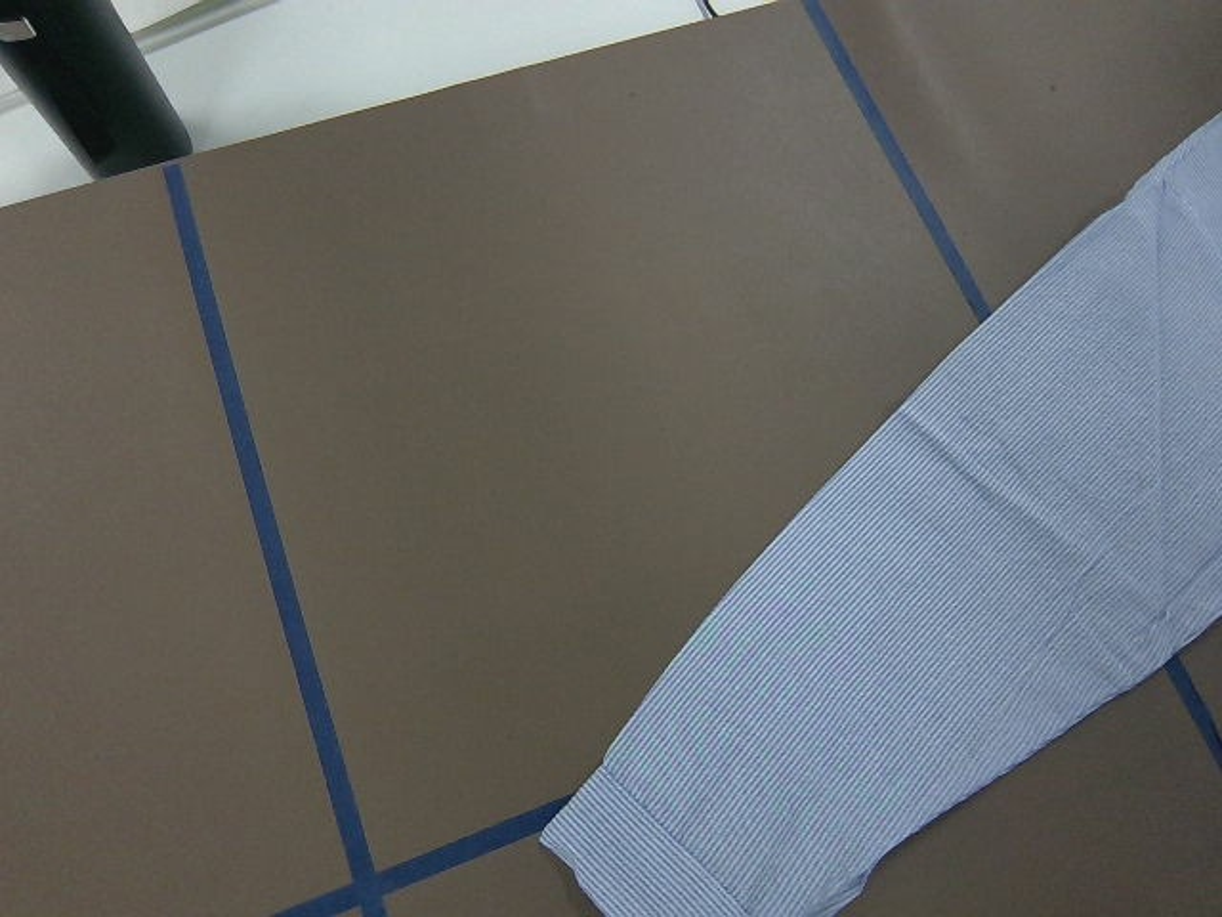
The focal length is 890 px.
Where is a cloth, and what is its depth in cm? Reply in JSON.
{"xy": [1012, 554], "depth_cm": 45.5}
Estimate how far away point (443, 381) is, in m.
0.467
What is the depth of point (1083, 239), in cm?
51.7
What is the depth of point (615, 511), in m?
0.451
